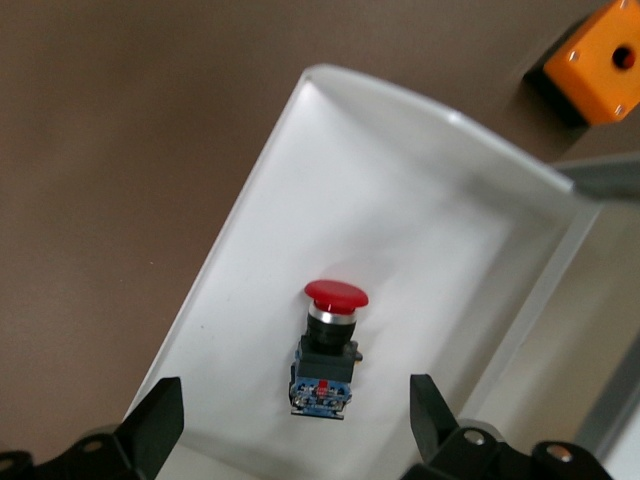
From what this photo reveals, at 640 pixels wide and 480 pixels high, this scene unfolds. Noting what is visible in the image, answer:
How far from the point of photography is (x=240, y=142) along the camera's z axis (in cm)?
37.8

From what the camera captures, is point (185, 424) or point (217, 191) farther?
point (217, 191)

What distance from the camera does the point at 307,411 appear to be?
9.73 inches

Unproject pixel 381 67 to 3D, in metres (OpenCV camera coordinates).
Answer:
(0.058, -0.170, 0.376)

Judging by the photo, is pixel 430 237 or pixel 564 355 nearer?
pixel 564 355

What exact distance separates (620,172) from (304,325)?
0.616ft

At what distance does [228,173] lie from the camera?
382mm

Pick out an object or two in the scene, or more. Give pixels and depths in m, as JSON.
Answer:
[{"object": "red button", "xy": [328, 343], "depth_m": 0.234}]

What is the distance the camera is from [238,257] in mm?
240

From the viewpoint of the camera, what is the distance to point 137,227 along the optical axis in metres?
0.38

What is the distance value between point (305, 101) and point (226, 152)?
172 millimetres

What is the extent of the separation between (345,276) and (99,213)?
0.892 ft

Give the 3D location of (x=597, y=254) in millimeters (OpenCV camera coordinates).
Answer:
(143, 7, 199)

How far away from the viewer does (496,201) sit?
245 millimetres

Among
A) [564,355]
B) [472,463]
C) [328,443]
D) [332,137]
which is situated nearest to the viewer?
[472,463]

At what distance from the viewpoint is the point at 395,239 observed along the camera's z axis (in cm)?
24.8

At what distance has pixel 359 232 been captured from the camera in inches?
9.67

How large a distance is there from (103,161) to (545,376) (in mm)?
397
